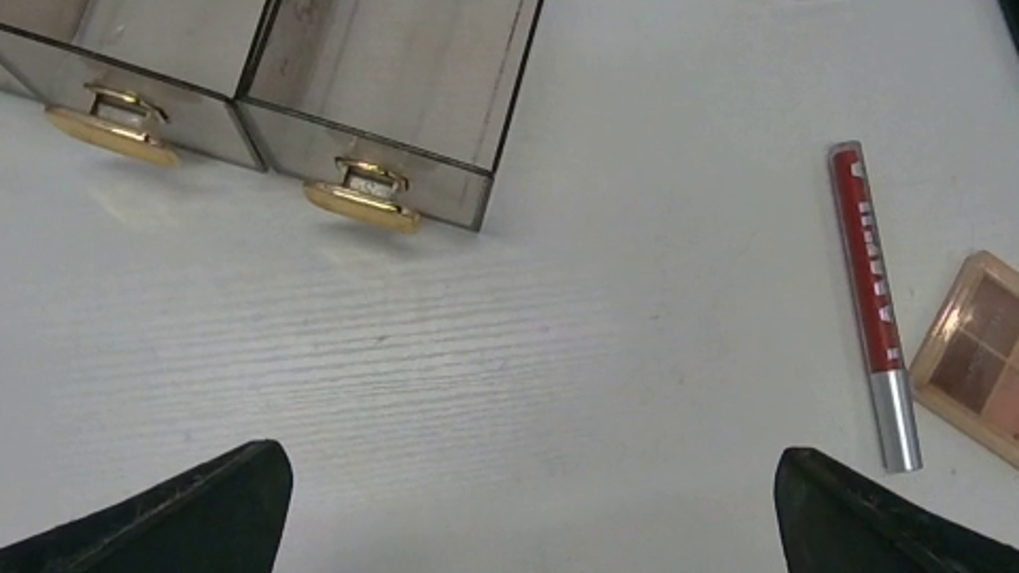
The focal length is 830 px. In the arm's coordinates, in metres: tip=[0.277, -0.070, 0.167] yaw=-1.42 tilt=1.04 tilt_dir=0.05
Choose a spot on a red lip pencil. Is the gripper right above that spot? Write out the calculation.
Red lip pencil: pixel (862, 300)
Going straight down, the gripper lands at: (473, 474)
Offset right in the image ≈ 0.150 m
Offset up in the image ≈ 0.069 m
Image right, in the arm's axes = (cos(yaw), sin(yaw)) = (cos(-1.42), sin(-1.42)) = (0.150, -0.989)
Image up, in the arm's axes = (-sin(yaw), cos(yaw)) = (0.989, 0.150)
Move = offset right × image right + offset up × image up = 0.150 × (0.150, -0.989) + 0.069 × (0.989, 0.150) = (0.091, -0.138) m
Target = tip + move = (0.277, -0.070) + (0.091, -0.138) = (0.368, -0.208) m
Length of the move = √(0.091² + (-0.138)²) = 0.165 m
Lined up (within 0.02 m)? 0.165 ≥ 0.02, so no
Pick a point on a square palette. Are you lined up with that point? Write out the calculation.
Square palette: pixel (1009, 361)
Going straight down, the gripper lands at: (473, 474)
Offset right in the image ≈ 0.215 m
Offset up in the image ≈ 0.047 m
Image right, in the arm's axes = (cos(yaw), sin(yaw)) = (cos(-1.42), sin(-1.42)) = (0.150, -0.989)
Image up, in the arm's axes = (-sin(yaw), cos(yaw)) = (0.989, 0.150)
Move = offset right × image right + offset up × image up = 0.215 × (0.150, -0.989) + 0.047 × (0.989, 0.150) = (0.079, -0.206) m
Target = tip + move = (0.277, -0.070) + (0.079, -0.206) = (0.356, -0.276) m
Length of the move = √(0.079² + (-0.206)²) = 0.221 m
Lined up (within 0.02 m)? 0.221 ≥ 0.02, so no
